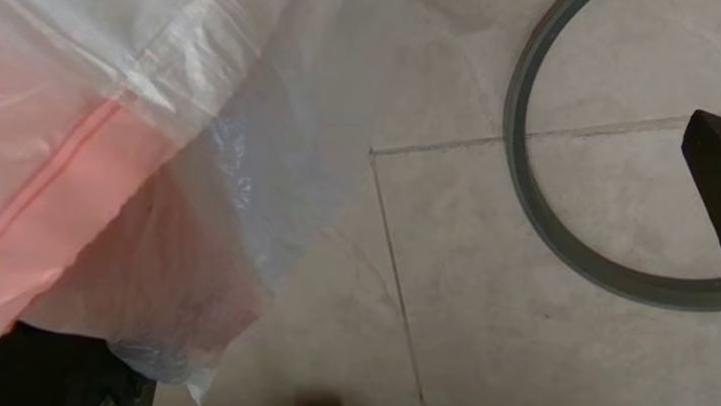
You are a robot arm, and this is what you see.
nearest pick (point [450, 336], point [583, 38]) ... point [583, 38]
nearest pick (point [521, 1], point [611, 260]) ... point [521, 1]
viewer distance to point [491, 154] ... 438 mm
